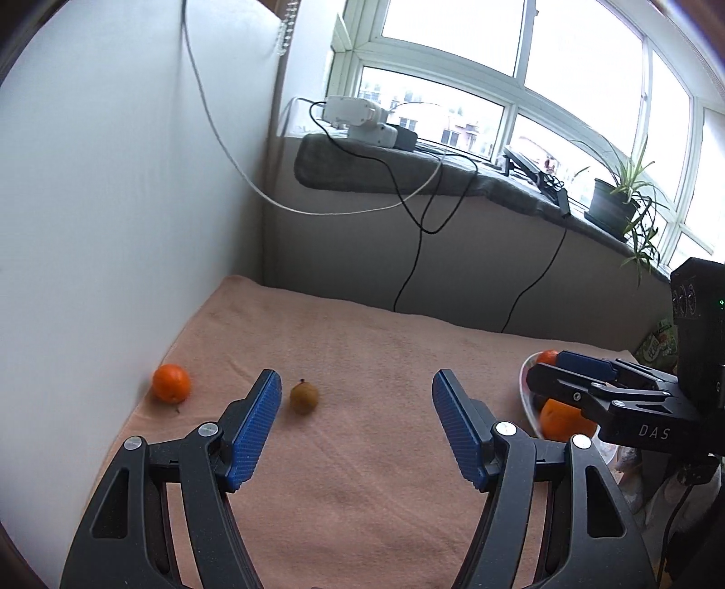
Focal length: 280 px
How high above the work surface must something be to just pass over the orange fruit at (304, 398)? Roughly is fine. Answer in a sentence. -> The top of the orange fruit at (304, 398) is 2 centimetres above the work surface.
